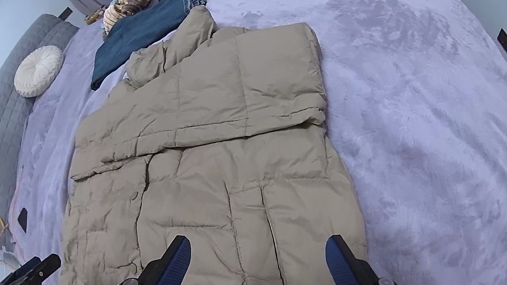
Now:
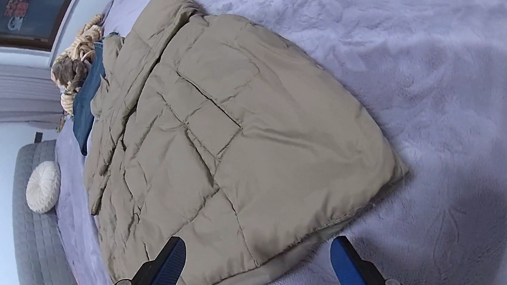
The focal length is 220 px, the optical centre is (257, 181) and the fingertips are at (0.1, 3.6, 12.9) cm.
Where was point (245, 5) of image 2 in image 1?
[369, 177]
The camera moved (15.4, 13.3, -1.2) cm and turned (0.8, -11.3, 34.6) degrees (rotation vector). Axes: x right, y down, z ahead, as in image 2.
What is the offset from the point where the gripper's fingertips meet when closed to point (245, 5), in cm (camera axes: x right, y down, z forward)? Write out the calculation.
In image 1: (369, 177)
Lens distortion: too large to triangulate
Estimated depth ≈ 20.5 cm
Right of the camera ≈ -1.4 cm
Down from the camera ≈ -21.3 cm
Offset = (right, down, depth) - fingertips = (-1.4, -21.3, 20.5) - (0.1, 3.6, 12.9) = (-1.5, -24.9, 7.6) cm
Between the fingers? no
